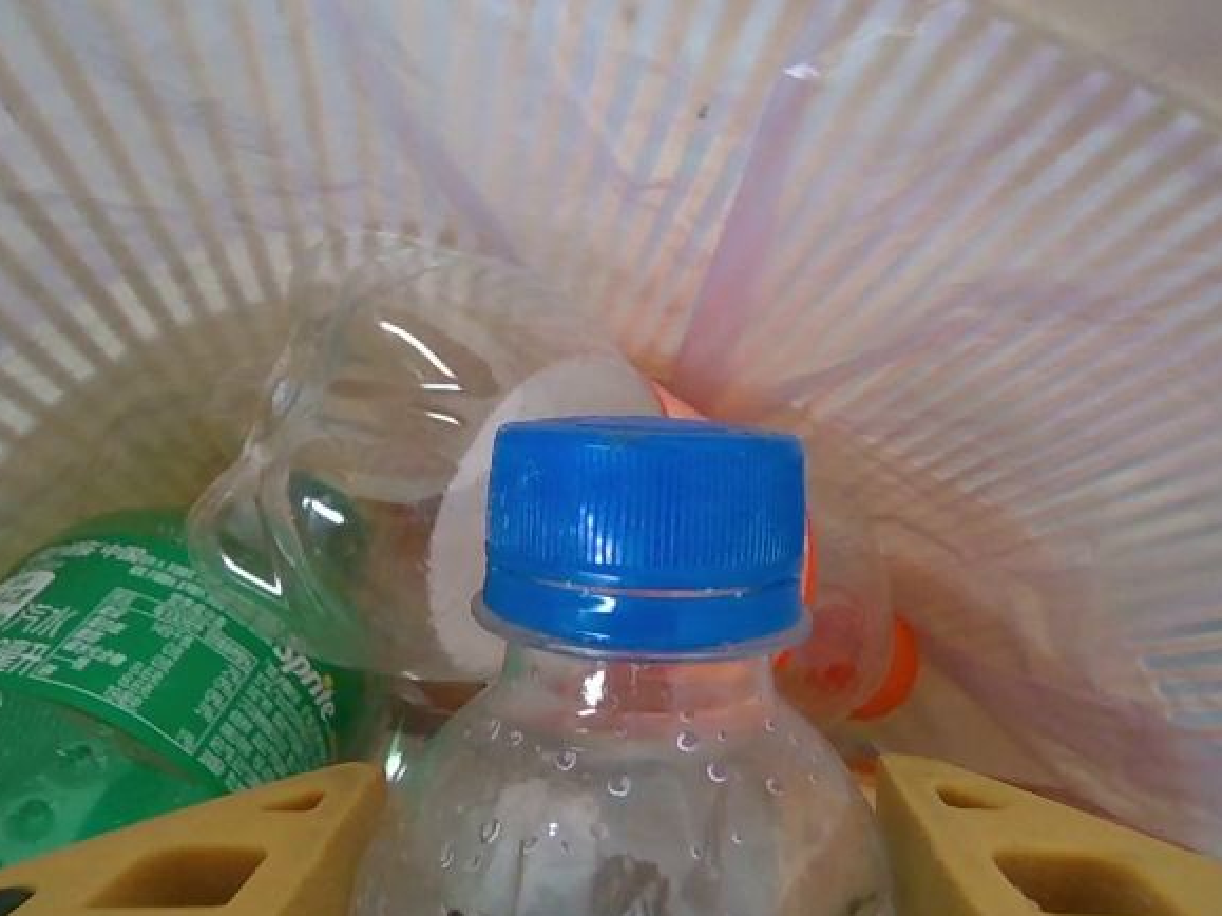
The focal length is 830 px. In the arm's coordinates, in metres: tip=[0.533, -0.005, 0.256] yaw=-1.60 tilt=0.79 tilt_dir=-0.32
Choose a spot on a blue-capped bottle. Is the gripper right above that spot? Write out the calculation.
Blue-capped bottle: pixel (638, 545)
Where the gripper would land: (628, 797)
Offset right in the picture ~ -0.009 m
Offset up in the picture ~ 0.021 m
Picture right, in the arm's axes = (cos(yaw), sin(yaw)) = (cos(-1.60), sin(-1.60)) = (-0.029, -1.000)
Picture up, in the arm's axes = (-sin(yaw), cos(yaw)) = (1.000, -0.029)
Move = offset right * picture right + offset up * picture up = -0.009 * (-0.029, -1.000) + 0.021 * (1.000, -0.029) = (0.021, 0.008) m
Goal = tip + move = (0.533, -0.005) + (0.021, 0.008) = (0.554, 0.003) m
Distance to move = sqrt(0.021**2 + 0.008**2) = 0.022 m
Lined up (within 0.02 m)? 0.022 >= 0.02, so no
